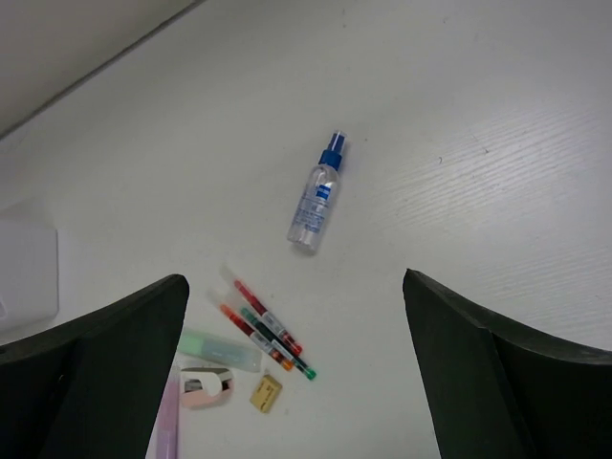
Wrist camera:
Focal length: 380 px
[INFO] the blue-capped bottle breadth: 0.033 m
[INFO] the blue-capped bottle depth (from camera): 0.404 m
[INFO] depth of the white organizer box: 0.561 m
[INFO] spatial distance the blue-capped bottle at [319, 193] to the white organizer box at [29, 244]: 0.463 m
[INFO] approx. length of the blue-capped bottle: 0.134 m
